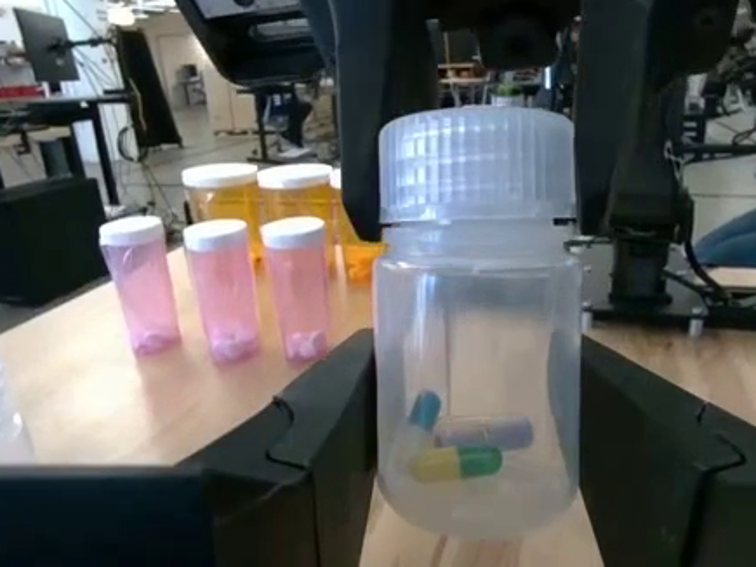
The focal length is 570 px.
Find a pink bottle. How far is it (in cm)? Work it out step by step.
Location: (225, 282)
Edges: (212, 222), (236, 361)
Apparent size = sqrt((236 - 212)^2 + (361 - 222)^2) = 141 px
Physical size ≈ 6.4 cm
Depth = focal length * physical size / apparent size = 570 * 6.4 / 141 = 25.9 cm
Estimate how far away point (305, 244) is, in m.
0.24
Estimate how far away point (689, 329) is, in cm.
57.0
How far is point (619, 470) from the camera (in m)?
0.08
